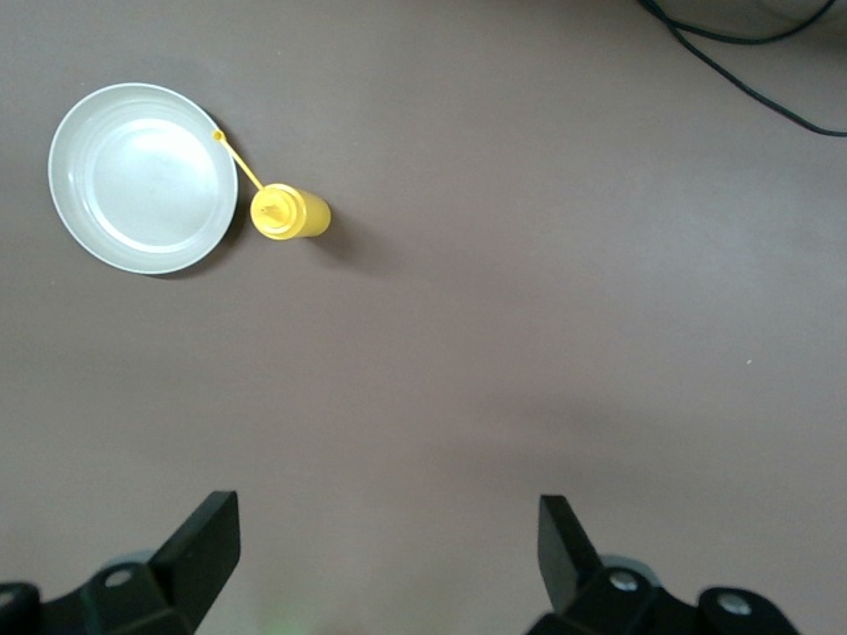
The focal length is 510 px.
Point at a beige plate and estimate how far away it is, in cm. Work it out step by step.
Position in the image: (143, 179)
Endpoints: (99, 91), (184, 267)
Span in the image = √((184 - 99)² + (267 - 91)²) = 195 px
Physical span ≈ 19.9 cm
Distance = focal length · physical span / span in the image = 510 · 19.9 / 195 = 52.0 cm
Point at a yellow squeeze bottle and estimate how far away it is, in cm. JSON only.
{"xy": [293, 213], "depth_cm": 43.5}
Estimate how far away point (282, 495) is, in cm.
62.9
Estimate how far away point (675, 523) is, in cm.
64.7
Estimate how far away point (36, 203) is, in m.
0.57
